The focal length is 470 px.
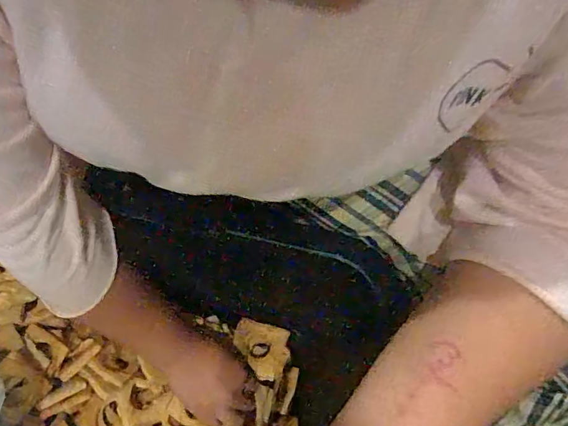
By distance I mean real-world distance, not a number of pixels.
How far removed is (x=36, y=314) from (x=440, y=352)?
1.367 ft

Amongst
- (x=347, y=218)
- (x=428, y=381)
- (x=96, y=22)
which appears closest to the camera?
(x=96, y=22)

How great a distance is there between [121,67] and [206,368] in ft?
1.32

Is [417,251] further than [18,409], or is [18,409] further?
[18,409]

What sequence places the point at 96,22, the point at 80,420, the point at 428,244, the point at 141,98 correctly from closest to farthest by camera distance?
the point at 96,22 → the point at 141,98 → the point at 428,244 → the point at 80,420

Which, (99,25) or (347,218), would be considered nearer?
(99,25)

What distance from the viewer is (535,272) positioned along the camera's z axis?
27.1 centimetres

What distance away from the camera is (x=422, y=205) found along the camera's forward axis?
363mm

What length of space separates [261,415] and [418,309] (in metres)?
0.29

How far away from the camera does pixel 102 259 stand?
0.34 meters

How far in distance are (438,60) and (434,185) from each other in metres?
0.17

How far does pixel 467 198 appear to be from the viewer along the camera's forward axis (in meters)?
0.30

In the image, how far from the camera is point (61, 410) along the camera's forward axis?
464 millimetres

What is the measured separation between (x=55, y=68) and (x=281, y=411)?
438 mm

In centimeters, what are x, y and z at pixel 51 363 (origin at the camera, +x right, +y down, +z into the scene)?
(-25.3, 16.4, 46.8)

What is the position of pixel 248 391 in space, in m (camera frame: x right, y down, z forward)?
(-0.042, 0.200, 0.518)

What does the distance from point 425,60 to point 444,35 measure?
0.035 ft

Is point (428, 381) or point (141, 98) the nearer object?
point (141, 98)

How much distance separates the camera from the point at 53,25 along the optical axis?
0.593ft

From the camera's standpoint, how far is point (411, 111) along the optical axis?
223 mm

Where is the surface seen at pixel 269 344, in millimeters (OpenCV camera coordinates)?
(-19, 150, 536)

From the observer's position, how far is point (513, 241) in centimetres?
28.8

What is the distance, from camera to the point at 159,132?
0.755 feet
